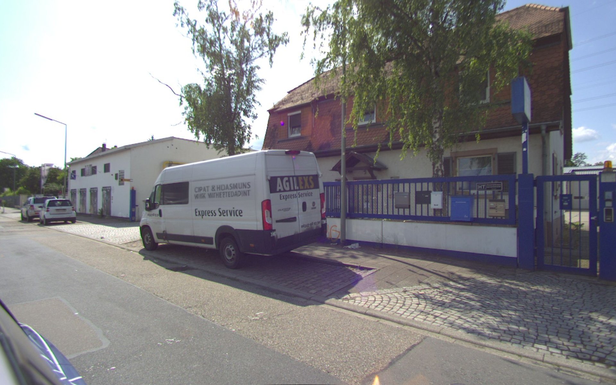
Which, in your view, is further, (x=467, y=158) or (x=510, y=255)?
(x=467, y=158)

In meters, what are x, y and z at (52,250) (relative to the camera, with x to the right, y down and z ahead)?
(-7.69, 1.77, 9.82)

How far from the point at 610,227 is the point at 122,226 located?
20386 mm

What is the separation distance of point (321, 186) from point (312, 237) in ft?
4.00

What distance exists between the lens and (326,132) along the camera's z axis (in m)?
15.7

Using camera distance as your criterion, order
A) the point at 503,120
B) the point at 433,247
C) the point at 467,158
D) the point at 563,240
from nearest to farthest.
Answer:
the point at 563,240 < the point at 433,247 < the point at 503,120 < the point at 467,158

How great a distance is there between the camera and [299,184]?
7107mm

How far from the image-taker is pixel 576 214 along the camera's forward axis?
630 centimetres

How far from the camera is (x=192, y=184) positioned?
809cm

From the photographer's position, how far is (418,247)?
8.02 metres

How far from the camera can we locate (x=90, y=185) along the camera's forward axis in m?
25.9

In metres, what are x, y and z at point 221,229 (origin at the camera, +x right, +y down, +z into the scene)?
(-1.82, 0.82, 7.15)

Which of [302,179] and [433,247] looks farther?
[433,247]

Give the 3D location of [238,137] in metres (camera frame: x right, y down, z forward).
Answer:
(-2.94, -2.39, 14.51)

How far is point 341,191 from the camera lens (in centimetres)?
971

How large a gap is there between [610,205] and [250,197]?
260 inches

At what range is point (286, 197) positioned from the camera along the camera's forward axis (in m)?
6.82

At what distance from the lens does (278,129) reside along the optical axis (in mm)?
18297

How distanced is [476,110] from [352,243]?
466 cm

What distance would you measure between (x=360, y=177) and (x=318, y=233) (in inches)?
290

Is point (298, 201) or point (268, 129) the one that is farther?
point (268, 129)

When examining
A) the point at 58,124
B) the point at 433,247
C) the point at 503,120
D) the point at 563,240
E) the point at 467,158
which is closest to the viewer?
the point at 563,240

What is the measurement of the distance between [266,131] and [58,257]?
12362 millimetres
